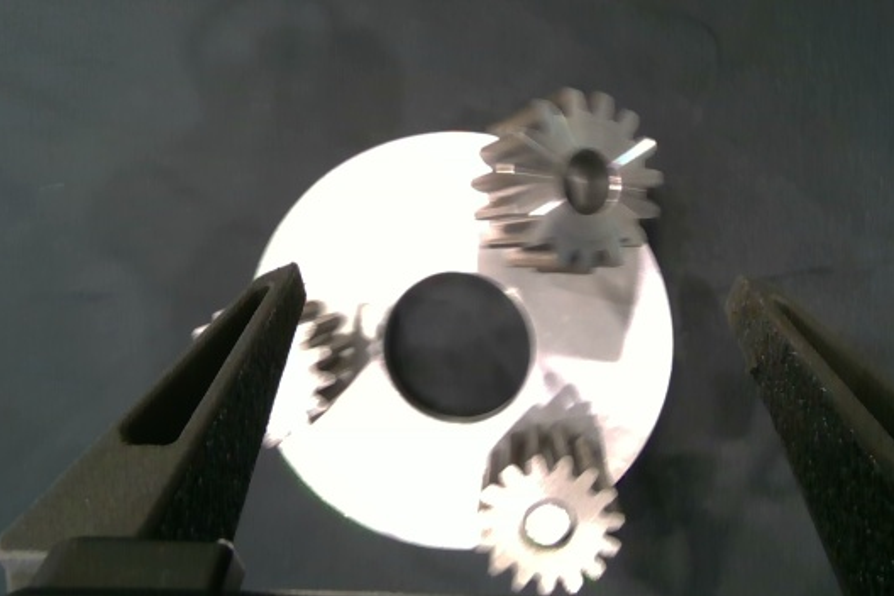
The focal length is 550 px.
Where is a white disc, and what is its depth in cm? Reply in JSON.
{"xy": [381, 229], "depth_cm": 17.7}
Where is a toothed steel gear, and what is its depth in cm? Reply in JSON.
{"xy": [566, 185], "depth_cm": 12.7}
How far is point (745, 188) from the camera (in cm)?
17.3
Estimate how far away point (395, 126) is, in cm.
17.8
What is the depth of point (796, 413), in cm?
9.9
